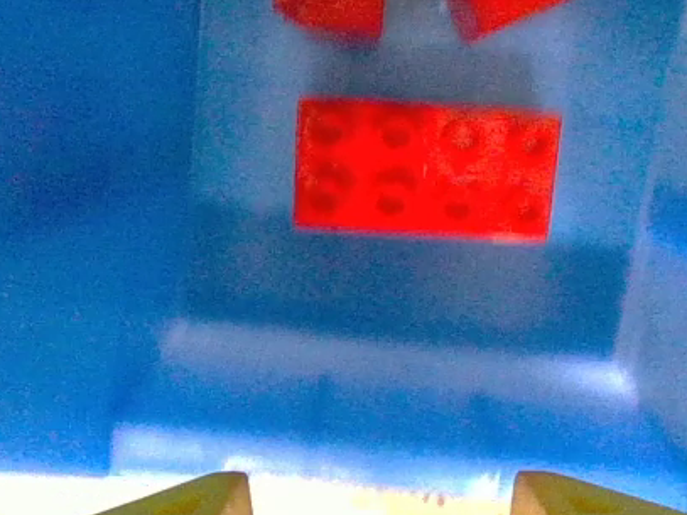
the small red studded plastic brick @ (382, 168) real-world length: 0.063 m.
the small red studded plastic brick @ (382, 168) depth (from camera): 0.160 m.
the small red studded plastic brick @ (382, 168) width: 0.031 m.
